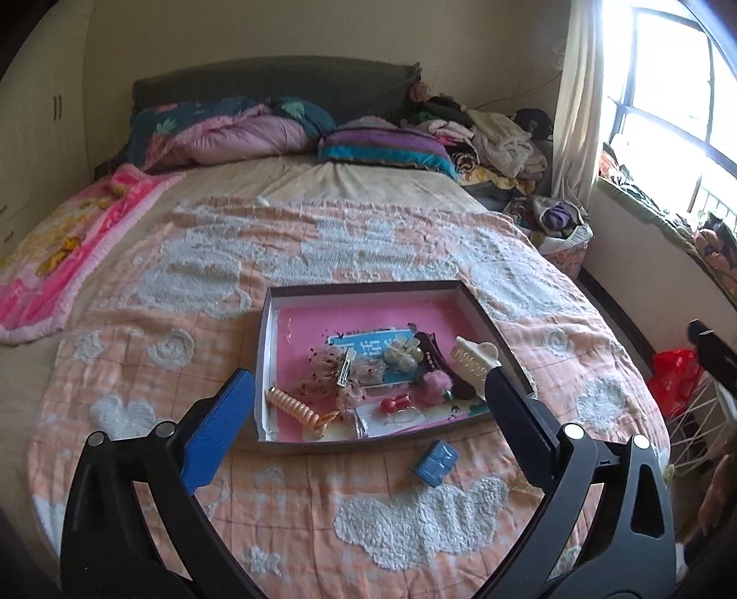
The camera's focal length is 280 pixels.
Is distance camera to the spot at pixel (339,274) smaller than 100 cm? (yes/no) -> Yes.
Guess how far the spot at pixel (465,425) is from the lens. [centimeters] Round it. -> Approx. 27 cm.
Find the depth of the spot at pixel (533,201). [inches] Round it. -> Approx. 57 in.
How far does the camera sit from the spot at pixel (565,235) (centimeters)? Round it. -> Approx. 127 cm.
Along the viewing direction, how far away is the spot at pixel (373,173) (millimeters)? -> Approx. 1041 mm.
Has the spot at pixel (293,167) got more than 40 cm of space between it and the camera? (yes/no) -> Yes.
